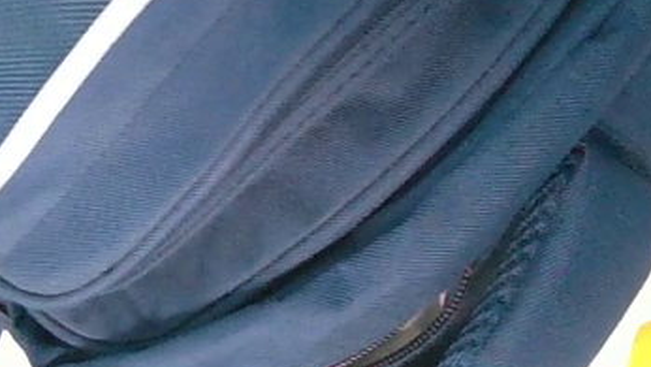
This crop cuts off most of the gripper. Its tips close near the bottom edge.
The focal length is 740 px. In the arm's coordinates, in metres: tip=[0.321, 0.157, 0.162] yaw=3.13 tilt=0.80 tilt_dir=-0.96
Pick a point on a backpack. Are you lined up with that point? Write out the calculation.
Backpack: at (232, 4)
Spot straight below the gripper: (491, 288)
Gap right in the image: about -0.057 m
Gap up in the image: about 0.072 m
Image right, in the arm's axes = (cos(yaw), sin(yaw)) = (cos(3.13), sin(3.13)) = (-1.000, 0.012)
Image up, in the arm's axes = (-sin(yaw), cos(yaw)) = (-0.012, -1.000)
Move = gap right * image right + gap up * image up = -0.057 * (-1.000, 0.012) + 0.072 * (-0.012, -1.000) = (0.056, -0.073) m
New position = tip + move = (0.321, 0.157) + (0.056, -0.073) = (0.377, 0.084) m
Length of the move = sqrt(0.056^2 + (-0.073)^2) = 0.092 m
Lined up (within 0.02 m)? 0.092 >= 0.02, so no
